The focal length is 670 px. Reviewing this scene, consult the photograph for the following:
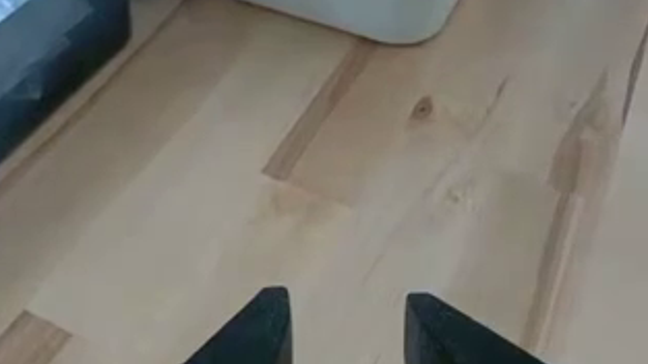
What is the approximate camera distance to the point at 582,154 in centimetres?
30.7

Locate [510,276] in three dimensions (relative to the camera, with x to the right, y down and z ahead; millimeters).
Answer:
(73, 37, 265)

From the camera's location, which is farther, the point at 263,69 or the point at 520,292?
the point at 263,69

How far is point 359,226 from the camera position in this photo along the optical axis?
0.280m

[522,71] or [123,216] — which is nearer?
[123,216]

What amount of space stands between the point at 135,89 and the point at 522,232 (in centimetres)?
19.6

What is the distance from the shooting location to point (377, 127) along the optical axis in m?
0.317

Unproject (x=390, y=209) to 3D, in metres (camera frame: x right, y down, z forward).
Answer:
(0.028, 0.012, 0.286)

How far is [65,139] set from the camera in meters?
0.311

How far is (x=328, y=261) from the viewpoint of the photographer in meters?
0.268

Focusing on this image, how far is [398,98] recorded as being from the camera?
330mm

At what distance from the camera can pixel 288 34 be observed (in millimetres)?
362

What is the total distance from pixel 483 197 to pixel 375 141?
5.5cm

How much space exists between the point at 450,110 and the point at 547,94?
5.0cm

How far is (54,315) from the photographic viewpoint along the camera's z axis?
252 millimetres

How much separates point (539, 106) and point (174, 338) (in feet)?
0.660

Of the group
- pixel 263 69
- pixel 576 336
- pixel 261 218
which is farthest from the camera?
pixel 263 69

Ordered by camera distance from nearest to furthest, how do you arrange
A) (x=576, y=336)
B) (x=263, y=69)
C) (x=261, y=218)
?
(x=576, y=336) < (x=261, y=218) < (x=263, y=69)

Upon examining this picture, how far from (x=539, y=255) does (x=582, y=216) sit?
29 millimetres

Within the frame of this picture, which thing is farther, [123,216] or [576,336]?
[123,216]

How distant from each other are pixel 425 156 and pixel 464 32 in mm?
94

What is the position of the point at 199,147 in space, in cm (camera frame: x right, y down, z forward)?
(-5.8, -1.6, 30.9)

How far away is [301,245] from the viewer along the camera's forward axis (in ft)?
0.897
